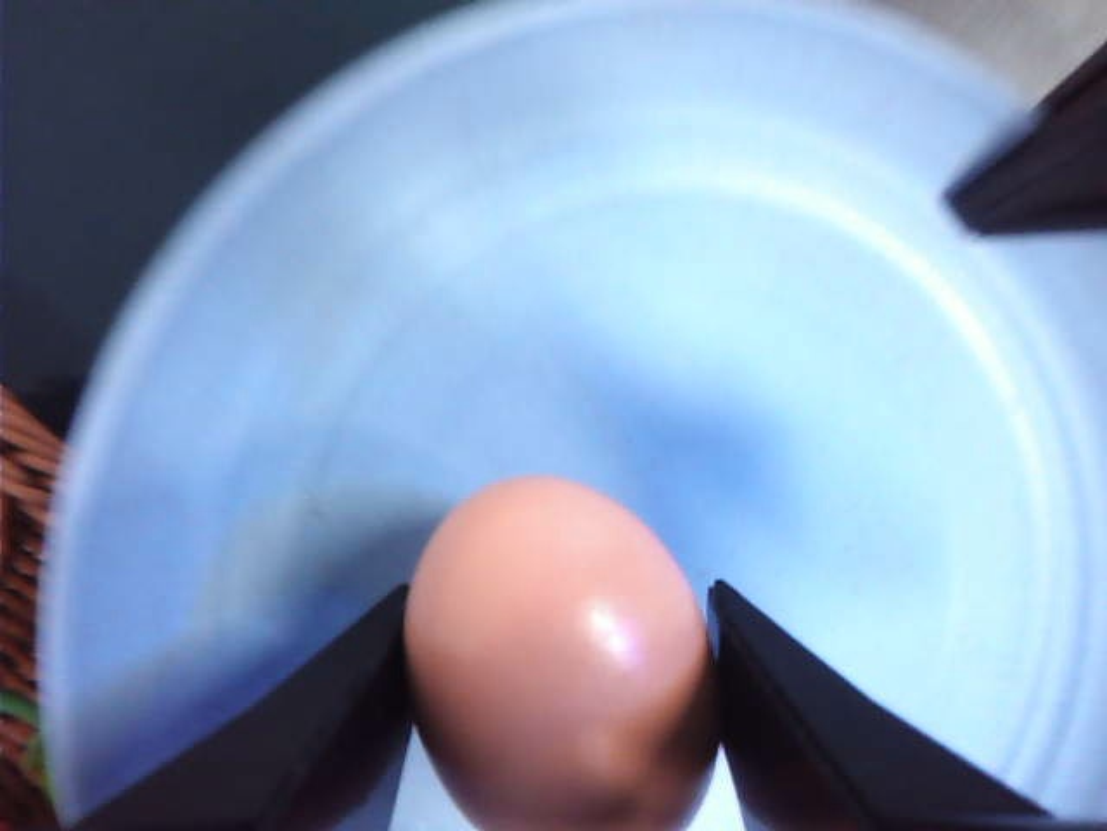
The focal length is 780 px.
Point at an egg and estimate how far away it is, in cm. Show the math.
Pixel: (556, 632)
Endpoints: (407, 656), (708, 650)
Span in pixels = √((708 - 407)² + (656 - 650)²) = 301 px
True span ≈ 4.2 cm
Depth = focal length × true span / span in pixels = 780 × 4.2 / 301 = 10.9 cm
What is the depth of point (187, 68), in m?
0.229
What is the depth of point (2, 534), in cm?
17.3
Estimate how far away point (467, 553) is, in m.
0.112
